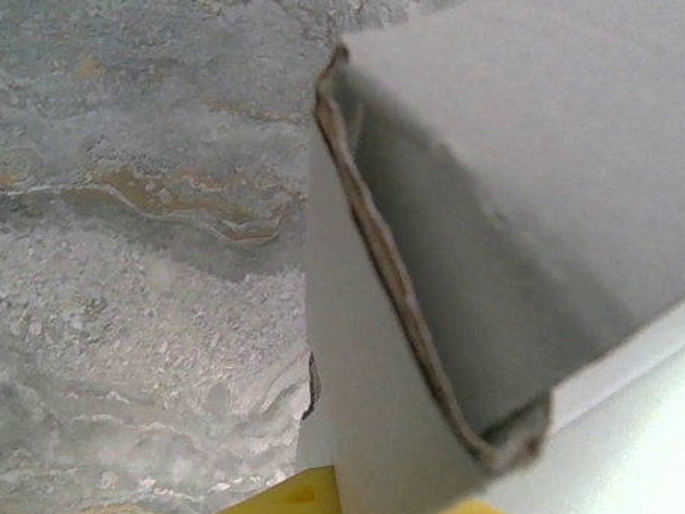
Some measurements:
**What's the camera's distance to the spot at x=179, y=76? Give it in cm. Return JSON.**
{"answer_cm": 22.3}

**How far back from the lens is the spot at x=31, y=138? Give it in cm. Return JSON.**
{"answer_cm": 18.2}

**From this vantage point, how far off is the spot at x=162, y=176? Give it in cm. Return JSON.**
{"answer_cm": 21.6}

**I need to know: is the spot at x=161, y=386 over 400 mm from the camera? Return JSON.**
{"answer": false}

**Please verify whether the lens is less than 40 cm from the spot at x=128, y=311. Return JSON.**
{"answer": true}

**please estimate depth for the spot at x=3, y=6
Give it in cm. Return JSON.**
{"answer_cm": 17.8}

